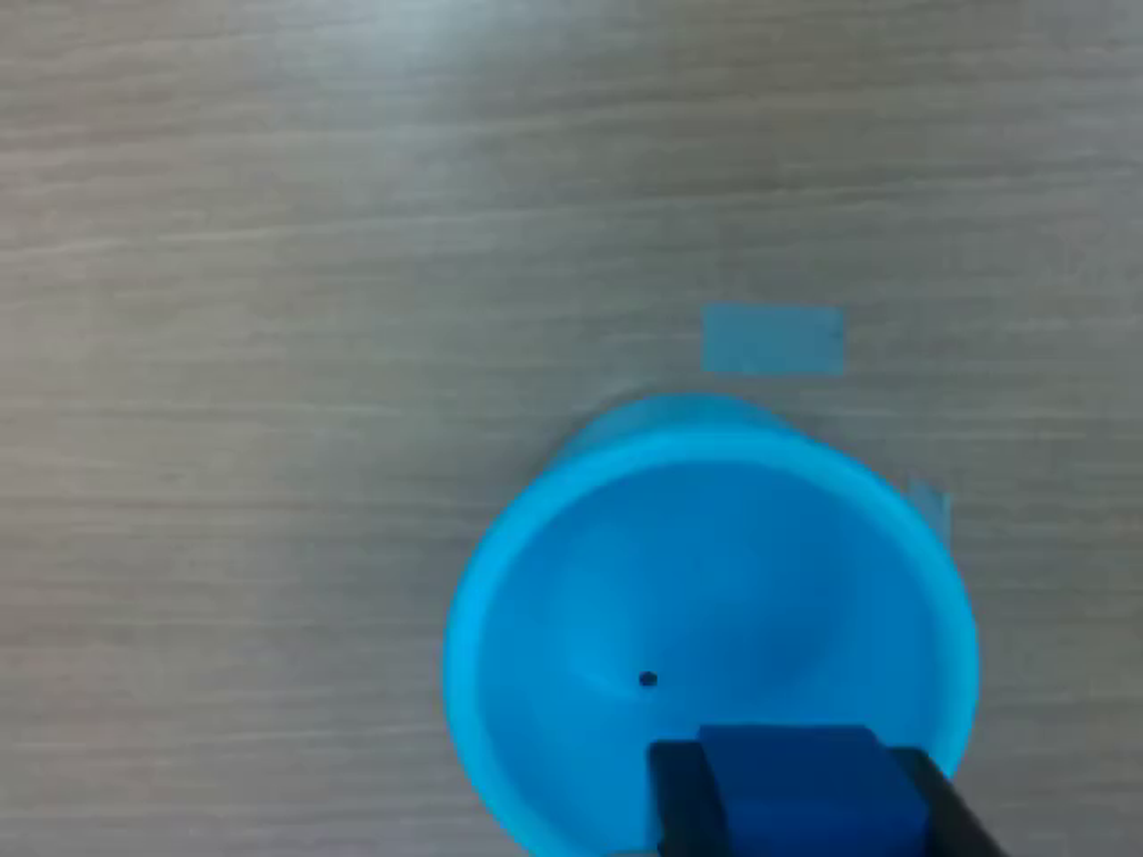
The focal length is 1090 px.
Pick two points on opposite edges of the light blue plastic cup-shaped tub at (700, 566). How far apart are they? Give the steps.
True span: about 9.5 cm
Edge pixels: (445, 673), (944, 549)
Apparent span = sqrt((944 - 445)^2 + (673 - 549)^2) = 514 px
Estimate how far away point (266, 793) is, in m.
0.30
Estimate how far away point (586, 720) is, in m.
0.26
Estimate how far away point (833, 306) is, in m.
0.26
